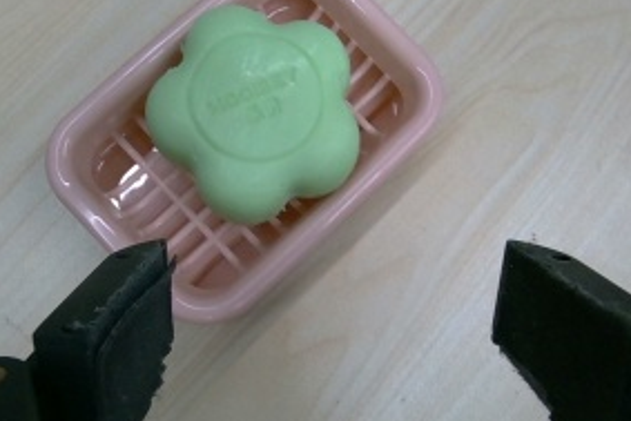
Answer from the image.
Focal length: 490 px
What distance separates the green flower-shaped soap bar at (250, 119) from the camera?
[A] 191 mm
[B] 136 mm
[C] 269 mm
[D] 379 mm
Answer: [B]
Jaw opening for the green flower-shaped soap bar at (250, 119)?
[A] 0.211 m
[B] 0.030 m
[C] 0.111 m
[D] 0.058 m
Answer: [D]
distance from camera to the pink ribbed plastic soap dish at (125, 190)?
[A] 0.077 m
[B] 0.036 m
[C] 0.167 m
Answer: [C]
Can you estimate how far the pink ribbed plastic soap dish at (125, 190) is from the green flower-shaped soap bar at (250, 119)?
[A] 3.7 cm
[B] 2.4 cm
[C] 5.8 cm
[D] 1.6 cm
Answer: [C]
